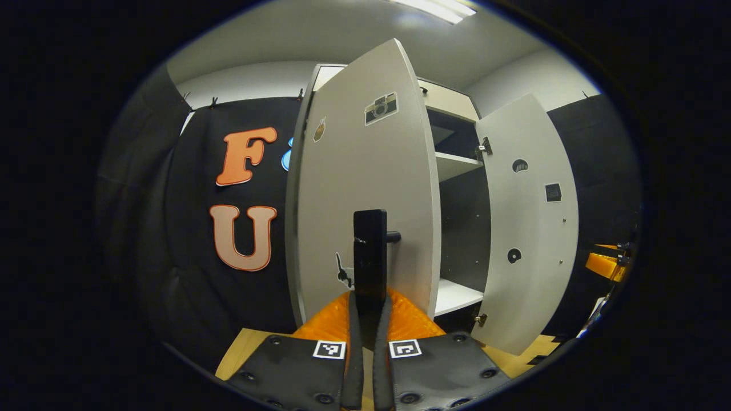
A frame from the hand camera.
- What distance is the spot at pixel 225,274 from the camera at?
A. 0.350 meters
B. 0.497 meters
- B
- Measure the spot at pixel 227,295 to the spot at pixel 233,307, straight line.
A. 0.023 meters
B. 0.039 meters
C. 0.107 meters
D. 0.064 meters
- D
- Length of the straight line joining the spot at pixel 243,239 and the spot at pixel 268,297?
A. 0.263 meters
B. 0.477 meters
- A
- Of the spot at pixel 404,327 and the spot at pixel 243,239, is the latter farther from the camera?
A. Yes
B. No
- A
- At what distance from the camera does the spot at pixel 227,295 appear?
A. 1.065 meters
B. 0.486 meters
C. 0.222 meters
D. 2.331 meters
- B
